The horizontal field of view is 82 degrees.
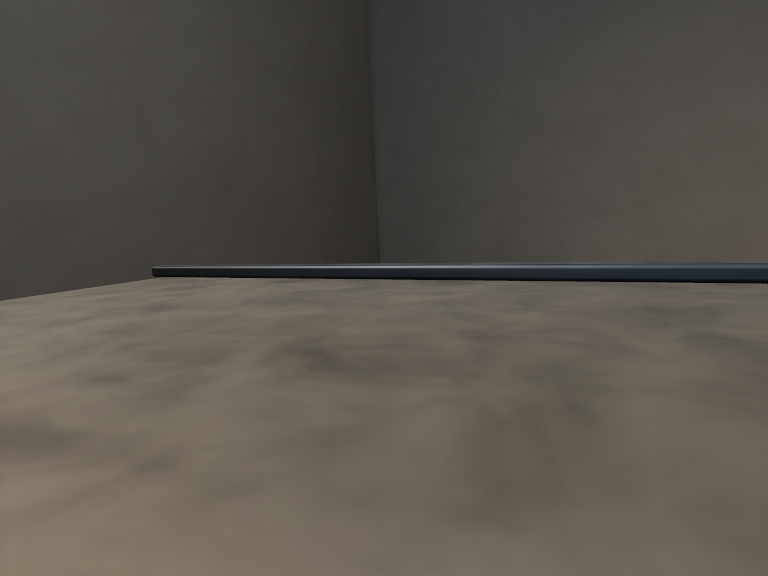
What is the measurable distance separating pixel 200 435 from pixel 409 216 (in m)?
5.172

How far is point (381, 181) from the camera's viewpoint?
5.298m

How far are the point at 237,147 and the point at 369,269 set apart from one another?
3.214 meters

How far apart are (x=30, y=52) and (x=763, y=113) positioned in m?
5.108

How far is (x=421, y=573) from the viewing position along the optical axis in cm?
7.1

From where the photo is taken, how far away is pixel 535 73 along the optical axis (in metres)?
4.398

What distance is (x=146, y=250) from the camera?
8.721 ft

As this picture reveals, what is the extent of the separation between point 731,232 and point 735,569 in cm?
490.4

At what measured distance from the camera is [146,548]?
3.16 inches

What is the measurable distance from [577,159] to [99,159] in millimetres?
3995

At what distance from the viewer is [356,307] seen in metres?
0.307

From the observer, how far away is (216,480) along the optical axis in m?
0.101

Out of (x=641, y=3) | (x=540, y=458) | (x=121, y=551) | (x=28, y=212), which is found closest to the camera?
(x=121, y=551)

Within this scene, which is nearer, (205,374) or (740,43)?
(205,374)

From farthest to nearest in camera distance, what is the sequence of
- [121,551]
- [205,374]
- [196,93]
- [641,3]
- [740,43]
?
[641,3]
[740,43]
[196,93]
[205,374]
[121,551]

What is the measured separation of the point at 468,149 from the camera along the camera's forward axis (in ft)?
15.730

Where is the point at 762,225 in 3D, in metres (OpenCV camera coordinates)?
(3.251, -0.537, 3.804)

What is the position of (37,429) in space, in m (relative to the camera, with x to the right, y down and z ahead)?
(-0.104, 0.043, 0.133)

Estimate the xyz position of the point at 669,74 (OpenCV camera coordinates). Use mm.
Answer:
(2533, -1894, 3930)

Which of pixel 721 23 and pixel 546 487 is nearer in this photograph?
pixel 546 487

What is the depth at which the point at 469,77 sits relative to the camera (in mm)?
4678

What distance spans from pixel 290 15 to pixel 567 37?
2.593 metres

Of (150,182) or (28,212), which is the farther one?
(150,182)
